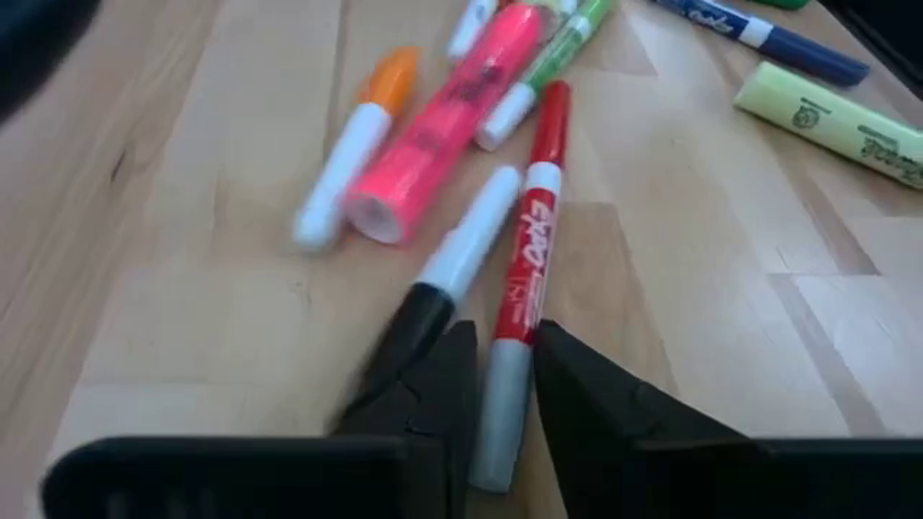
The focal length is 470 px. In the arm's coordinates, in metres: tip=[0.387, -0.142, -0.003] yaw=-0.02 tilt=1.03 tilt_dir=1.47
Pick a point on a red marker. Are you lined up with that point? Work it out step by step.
Red marker: at (505, 402)
Where the gripper would land, going straight down: (507, 345)
Error right in the image ≈ -0.002 m
Error up in the image ≈ -0.015 m
Image right, in the arm's axes = (cos(yaw), sin(yaw)) = (cos(-0.02), sin(-0.02)) = (1.000, -0.020)
Image up, in the arm's axes = (-sin(yaw), cos(yaw)) = (0.020, 1.000)
Move = error right × image right + error up × image up = -0.002 × (1.000, -0.020) + (-0.015) × (0.020, 1.000) = (-0.002, -0.015) m
New position = tip + move = (0.387, -0.142) + (-0.002, -0.015) = (0.385, -0.157) m
Distance to move = √((-0.002)² + (-0.015)²) = 0.015 m
Lined up (within 0.02 m)? 0.015 < 0.02, so yes
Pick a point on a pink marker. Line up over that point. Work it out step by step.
Pink marker: at (392, 193)
Where the gripper would land, going straight down: (507, 345)
Error right in the image ≈ -0.030 m
Error up in the image ≈ 0.030 m
Image right, in the arm's axes = (cos(yaw), sin(yaw)) = (cos(-0.02), sin(-0.02)) = (1.000, -0.020)
Image up, in the arm's axes = (-sin(yaw), cos(yaw)) = (0.020, 1.000)
Move = error right × image right + error up × image up = -0.030 × (1.000, -0.020) + 0.030 × (0.020, 1.000) = (-0.029, 0.031) m
New position = tip + move = (0.387, -0.142) + (-0.029, 0.031) = (0.358, -0.111) m
Distance to move = √((-0.029)² + 0.031²) = 0.042 m
Lined up before moving (within 0.02 m)? 0.042 ≥ 0.02, so no
